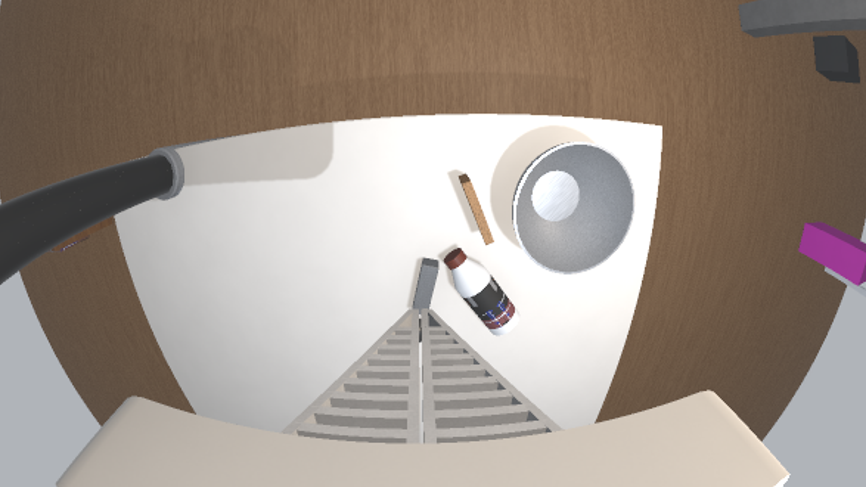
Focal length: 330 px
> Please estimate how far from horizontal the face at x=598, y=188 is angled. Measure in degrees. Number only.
53
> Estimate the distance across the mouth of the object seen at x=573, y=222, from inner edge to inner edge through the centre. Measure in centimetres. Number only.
15.8
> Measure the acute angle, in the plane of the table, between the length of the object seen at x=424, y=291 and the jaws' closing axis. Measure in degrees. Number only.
79
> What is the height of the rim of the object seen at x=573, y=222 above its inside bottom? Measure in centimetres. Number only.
7.9
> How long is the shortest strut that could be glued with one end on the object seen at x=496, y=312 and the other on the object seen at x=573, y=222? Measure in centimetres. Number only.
6.9
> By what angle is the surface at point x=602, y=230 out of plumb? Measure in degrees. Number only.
26
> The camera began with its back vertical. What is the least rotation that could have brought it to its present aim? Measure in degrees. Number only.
69
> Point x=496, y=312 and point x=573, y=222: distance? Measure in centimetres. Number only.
16.9
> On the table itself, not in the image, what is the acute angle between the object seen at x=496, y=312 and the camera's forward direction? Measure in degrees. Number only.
37
